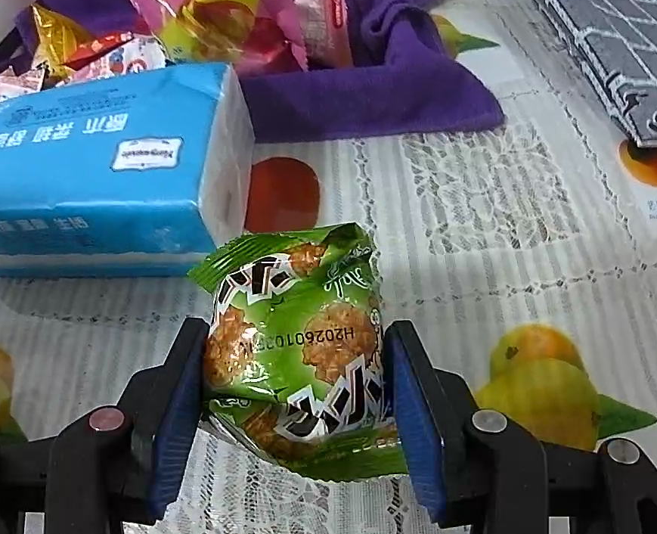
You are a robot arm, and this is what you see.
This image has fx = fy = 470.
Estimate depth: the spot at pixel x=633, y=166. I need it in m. 0.208 metres
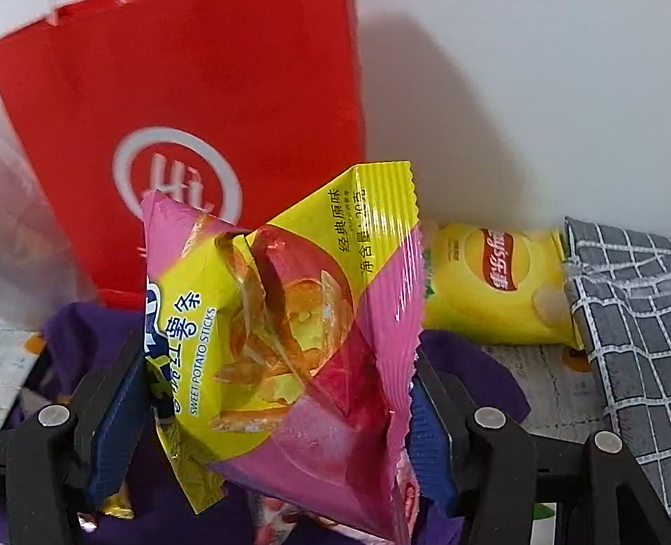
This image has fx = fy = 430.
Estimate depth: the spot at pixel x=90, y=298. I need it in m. 0.360 metres
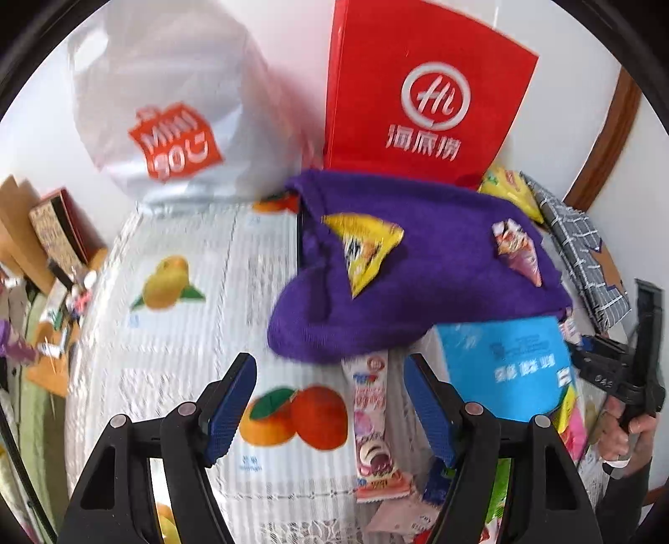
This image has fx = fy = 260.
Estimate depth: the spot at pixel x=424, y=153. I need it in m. 0.271 metres
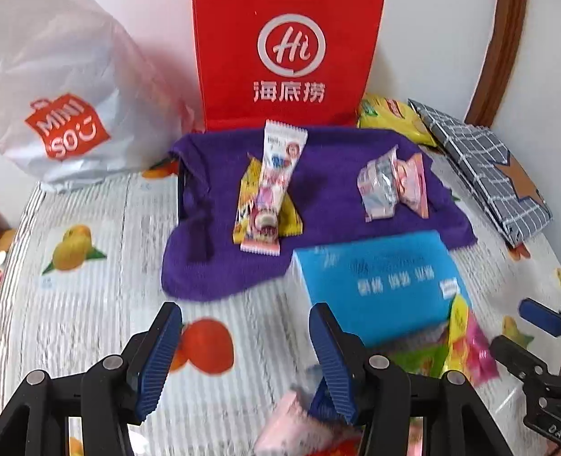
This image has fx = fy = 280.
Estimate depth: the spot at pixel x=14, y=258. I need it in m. 0.226 metres
